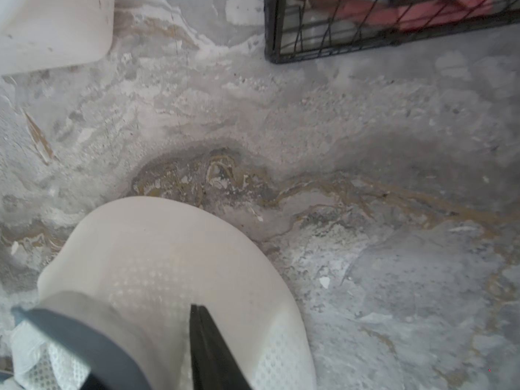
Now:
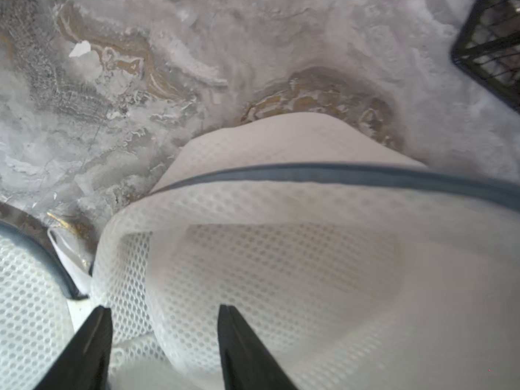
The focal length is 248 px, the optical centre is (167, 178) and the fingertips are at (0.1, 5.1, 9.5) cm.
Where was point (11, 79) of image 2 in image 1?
out of view
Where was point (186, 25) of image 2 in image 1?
[56, 197]
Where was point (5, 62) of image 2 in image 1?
out of view
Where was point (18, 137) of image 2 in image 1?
[6, 316]
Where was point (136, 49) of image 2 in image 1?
[37, 229]
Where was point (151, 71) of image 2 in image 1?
[49, 238]
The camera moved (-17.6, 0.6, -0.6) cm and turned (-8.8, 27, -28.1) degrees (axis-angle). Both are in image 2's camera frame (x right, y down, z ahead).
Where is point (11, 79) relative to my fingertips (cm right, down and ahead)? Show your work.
In image 1: out of view, so can't triangulate
Depth by eye ~ 13.7 cm
Right of the camera ~ -8.6 cm
Down from the camera ~ -5.1 cm
From the fingertips = (right, down, depth) - fingertips = (-8.6, -5.1, 13.7) - (0.1, 5.1, 9.5) = (-8.7, -10.2, 4.2) cm
Is that point where the fingertips would close? no
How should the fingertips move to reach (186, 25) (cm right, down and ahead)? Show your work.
In image 1: (56, 197)
Lens distortion: small
Corrected for the turn = (56, 197) rotated by (8.8, -27, 28.1) degrees = (-121, 41)
Parallax in x = -121 - 186 = -307 px
Pixels from centre = -121 - 167 = -288 px
Depth = (focal length * move right - pixels from centre * move ahead) / parallax = (248 * (-17.6) - (-288) * (-0.6)) / (-307) = (-4364.8 - 172.8) / (-307) = -4537.6 / (-307) = 14.8 cm
Right of the camera ~ 1.2 cm
Down from the camera ~ -8.5 cm
From the fingertips = (right, down, depth) - fingertips = (1.2, -8.5, 14.8) - (0.1, 5.1, 9.5) = (1.1, -13.6, 5.3) cm
Is that point where the fingertips would close? no
